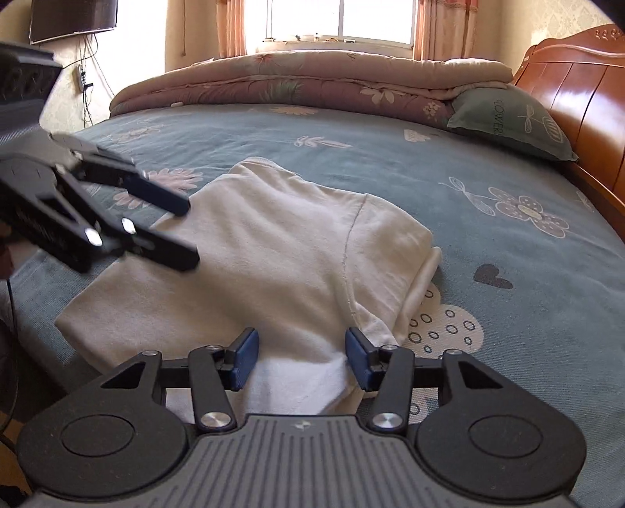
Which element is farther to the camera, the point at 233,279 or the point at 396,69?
the point at 396,69

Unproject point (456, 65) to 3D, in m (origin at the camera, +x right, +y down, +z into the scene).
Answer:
(0.511, -0.671, 0.687)

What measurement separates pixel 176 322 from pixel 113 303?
0.04m

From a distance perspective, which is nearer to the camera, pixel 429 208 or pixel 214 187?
pixel 214 187

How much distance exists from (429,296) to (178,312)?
0.18 metres

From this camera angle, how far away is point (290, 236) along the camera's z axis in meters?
0.19

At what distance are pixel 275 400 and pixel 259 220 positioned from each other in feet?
0.41

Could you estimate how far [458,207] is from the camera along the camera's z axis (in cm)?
33.7

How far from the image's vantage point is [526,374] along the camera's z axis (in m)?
0.15

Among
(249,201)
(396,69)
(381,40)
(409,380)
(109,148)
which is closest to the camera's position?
(409,380)

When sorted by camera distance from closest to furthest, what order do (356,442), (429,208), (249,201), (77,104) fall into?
(356,442), (249,201), (429,208), (77,104)

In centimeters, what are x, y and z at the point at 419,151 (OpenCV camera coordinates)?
(23.9, -23.7, 52.6)

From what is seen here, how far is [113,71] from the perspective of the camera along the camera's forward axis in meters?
1.41

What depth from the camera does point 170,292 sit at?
0.16 meters

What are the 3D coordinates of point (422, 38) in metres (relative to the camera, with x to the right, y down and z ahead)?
(0.925, -1.773, 1.572)

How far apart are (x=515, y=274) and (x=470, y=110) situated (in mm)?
681

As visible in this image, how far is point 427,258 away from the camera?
222 mm

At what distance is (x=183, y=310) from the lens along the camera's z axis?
0.517 feet

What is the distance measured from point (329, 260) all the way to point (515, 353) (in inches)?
6.09

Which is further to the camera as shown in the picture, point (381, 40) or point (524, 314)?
point (381, 40)

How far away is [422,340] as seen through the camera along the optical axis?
0.18m

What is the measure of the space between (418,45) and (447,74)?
1504mm

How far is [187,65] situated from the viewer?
208.3 centimetres
